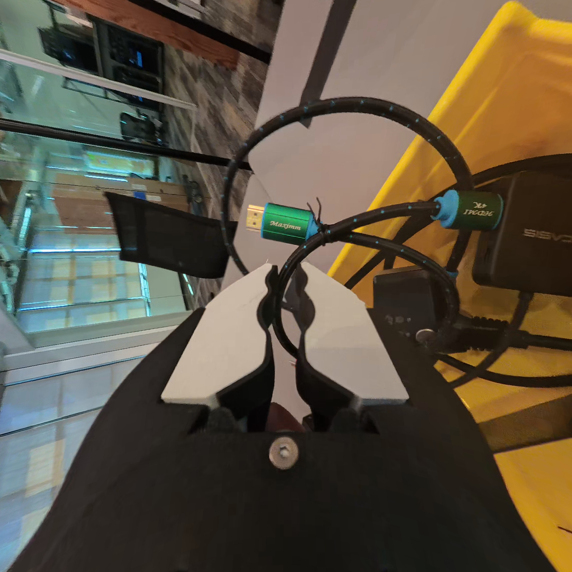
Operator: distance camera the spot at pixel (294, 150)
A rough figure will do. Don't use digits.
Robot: Thirty-nine centimetres.
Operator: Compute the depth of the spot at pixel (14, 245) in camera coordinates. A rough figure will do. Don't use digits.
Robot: Four hundred fifteen centimetres.
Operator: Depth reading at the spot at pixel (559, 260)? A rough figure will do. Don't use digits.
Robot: Eleven centimetres.
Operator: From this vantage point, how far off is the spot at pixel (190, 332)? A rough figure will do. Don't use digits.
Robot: Eight centimetres.
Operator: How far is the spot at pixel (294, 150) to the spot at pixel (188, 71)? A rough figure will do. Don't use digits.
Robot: Four hundred forty-seven centimetres.
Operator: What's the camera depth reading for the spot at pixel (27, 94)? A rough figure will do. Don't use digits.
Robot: Three hundred eighty-five centimetres.
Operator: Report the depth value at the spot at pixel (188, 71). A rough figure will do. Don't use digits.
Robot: Three hundred forty-nine centimetres.
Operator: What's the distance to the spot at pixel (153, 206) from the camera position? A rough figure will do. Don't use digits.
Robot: Seventy-nine centimetres.
